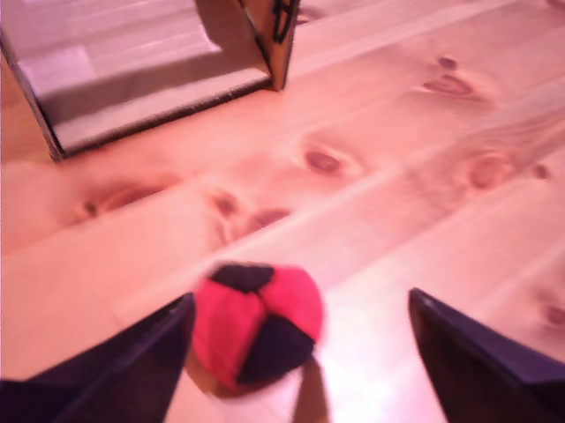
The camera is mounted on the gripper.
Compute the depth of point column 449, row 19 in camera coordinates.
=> 37.5 centimeters
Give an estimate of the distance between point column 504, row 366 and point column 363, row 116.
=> 23.4 centimeters
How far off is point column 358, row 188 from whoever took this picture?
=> 25.2 centimeters
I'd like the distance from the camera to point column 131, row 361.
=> 8.8 centimeters
